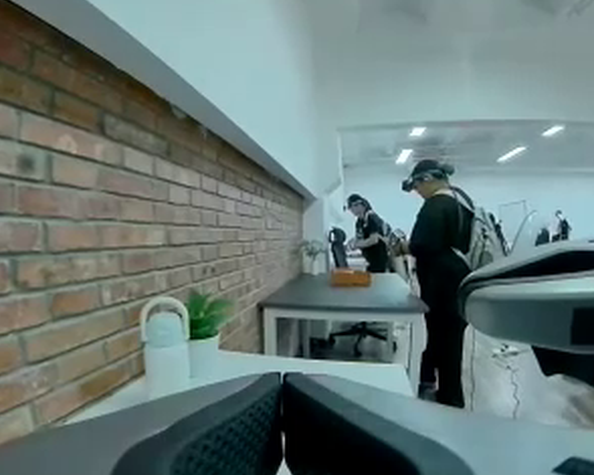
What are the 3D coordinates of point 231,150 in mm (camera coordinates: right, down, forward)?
(-276, -367, 1236)

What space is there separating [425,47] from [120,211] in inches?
127.33

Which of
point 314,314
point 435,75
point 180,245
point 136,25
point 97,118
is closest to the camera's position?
point 136,25

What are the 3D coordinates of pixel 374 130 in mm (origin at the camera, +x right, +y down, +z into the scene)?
(789, -1075, 2932)

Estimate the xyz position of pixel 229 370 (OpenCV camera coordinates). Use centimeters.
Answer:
(-16.7, 33.7, 72.3)

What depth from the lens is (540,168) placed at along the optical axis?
432.8 centimetres

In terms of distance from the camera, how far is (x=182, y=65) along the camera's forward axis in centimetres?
60.5

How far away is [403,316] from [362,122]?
2.10 meters

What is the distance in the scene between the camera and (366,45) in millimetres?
2765

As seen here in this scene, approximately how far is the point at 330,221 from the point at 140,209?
250.8cm

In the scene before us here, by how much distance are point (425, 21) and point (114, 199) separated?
342.7 centimetres

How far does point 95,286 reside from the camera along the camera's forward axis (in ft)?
1.77

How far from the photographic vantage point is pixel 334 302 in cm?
153.0

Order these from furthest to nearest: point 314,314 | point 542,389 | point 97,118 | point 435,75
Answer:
point 435,75, point 542,389, point 314,314, point 97,118

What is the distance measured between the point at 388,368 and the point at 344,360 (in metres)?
2.04

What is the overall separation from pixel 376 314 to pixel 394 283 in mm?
719

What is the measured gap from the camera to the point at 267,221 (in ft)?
5.71

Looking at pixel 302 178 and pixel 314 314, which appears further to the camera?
pixel 302 178

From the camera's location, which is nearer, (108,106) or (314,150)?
(108,106)

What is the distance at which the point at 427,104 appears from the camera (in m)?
2.71

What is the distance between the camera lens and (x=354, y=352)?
9.081 feet

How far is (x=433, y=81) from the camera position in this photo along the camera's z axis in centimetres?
267.7

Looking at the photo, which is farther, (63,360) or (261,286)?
(261,286)
